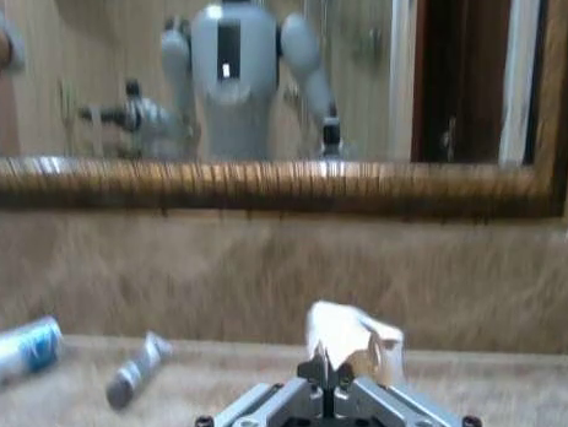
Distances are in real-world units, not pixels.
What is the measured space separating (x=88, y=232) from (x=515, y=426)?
0.512m

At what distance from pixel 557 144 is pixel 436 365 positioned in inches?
9.23

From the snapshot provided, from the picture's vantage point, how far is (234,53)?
1.305 meters

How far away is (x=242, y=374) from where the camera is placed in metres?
0.464

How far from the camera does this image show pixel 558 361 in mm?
473

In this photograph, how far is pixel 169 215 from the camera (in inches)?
20.03

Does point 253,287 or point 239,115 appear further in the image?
point 239,115

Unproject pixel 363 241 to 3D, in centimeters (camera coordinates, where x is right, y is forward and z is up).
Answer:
(9.8, 48.9, -2.6)

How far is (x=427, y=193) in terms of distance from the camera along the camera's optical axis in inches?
18.24

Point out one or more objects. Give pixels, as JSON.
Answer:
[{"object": "wrapper", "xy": [355, 341]}]

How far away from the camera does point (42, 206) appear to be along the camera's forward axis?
0.522m

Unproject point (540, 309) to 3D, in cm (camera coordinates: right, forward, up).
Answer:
(31.6, 47.4, -8.9)

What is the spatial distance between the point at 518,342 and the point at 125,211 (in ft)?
1.659

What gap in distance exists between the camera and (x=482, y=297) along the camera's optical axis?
48.1 centimetres

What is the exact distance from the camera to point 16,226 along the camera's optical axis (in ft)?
1.741

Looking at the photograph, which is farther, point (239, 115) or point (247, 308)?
point (239, 115)

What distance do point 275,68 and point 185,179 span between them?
922 mm

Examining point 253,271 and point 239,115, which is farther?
point 239,115
